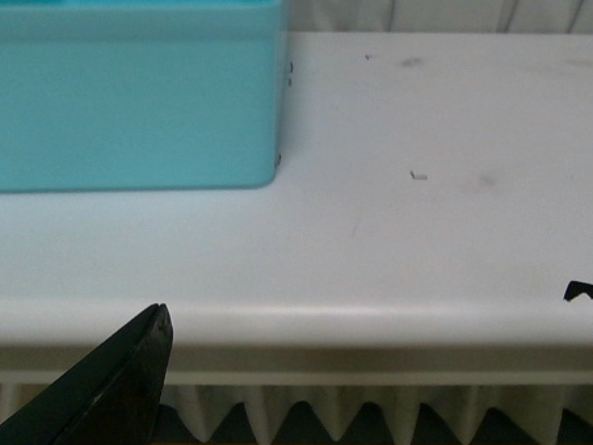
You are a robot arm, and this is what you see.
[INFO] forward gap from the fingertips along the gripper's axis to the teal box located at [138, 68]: 8.4 in.
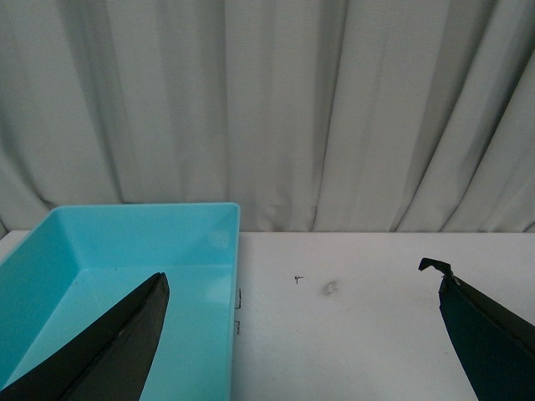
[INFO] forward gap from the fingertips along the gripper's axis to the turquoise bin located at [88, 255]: 11.4 in.
